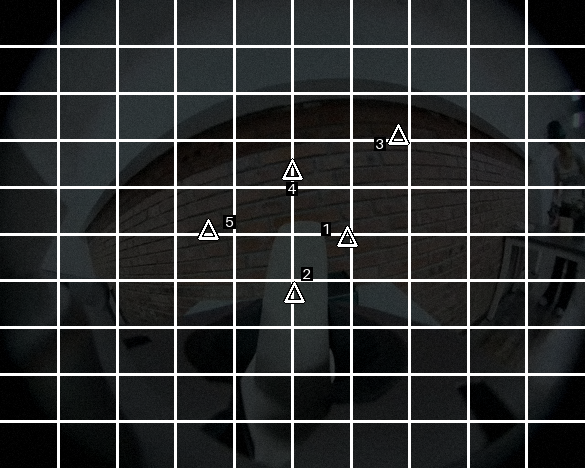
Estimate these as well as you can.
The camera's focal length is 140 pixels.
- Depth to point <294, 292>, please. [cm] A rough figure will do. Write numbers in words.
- nine centimetres
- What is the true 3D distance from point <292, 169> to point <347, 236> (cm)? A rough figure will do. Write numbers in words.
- thirty centimetres
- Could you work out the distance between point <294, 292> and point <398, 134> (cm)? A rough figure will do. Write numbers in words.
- sixty-seven centimetres
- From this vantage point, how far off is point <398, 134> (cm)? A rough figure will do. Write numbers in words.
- forty centimetres
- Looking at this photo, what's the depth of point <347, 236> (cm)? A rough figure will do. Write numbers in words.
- forty-seven centimetres
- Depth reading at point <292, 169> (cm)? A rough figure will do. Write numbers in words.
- forty-five centimetres
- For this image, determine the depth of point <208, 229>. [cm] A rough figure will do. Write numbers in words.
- fifty centimetres
